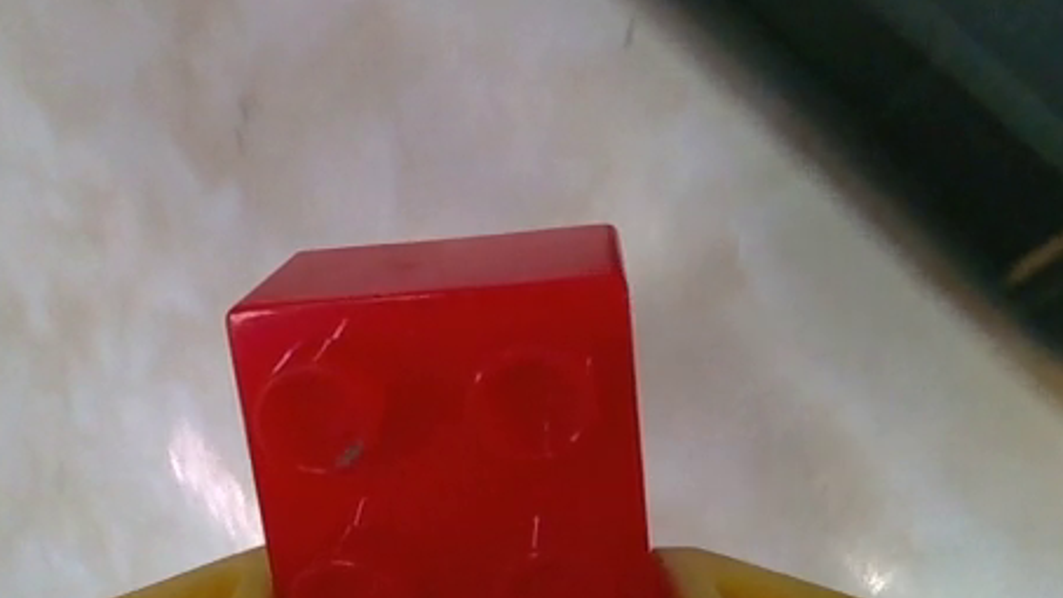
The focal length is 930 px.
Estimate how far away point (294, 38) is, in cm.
19.2
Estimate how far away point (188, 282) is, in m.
0.19
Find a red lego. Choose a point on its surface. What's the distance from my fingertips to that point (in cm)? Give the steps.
Where the fingertips would meet: at (483, 593), depth ≈ 9.3 cm
Red lego: at (442, 399), depth ≈ 7.2 cm
Ahead = object depth - fingertip depth = 7.2 - 9.3 = -2.1 cm
Right of the fingertips ≈ -0.3 cm
Down from the fingertips ≈ -2.3 cm
Straight-line distance = √(ahead² + right² + down²) = √((-2.1)² + (-0.3)² + (-2.3)²) = 3.1 cm
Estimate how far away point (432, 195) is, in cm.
18.3
